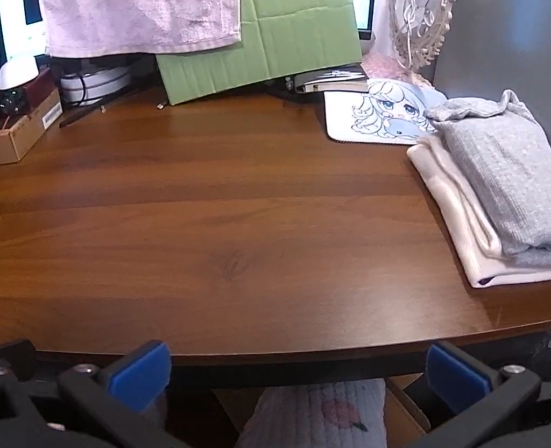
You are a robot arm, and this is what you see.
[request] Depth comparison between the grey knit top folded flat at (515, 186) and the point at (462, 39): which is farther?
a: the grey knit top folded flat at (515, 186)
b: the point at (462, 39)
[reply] b: the point at (462, 39)
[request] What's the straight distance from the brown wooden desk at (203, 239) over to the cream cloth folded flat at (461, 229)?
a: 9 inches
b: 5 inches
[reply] a: 9 inches
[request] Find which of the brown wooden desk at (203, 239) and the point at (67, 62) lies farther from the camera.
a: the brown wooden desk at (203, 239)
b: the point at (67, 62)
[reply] b: the point at (67, 62)
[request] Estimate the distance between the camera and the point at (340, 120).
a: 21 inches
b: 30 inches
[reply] a: 21 inches
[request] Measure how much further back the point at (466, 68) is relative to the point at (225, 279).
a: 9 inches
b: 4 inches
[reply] a: 9 inches
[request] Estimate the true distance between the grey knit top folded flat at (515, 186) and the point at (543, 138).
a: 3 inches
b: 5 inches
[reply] b: 5 inches
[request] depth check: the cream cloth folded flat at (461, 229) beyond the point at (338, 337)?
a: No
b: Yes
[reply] b: Yes
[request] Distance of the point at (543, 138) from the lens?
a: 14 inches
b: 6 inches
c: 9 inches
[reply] a: 14 inches
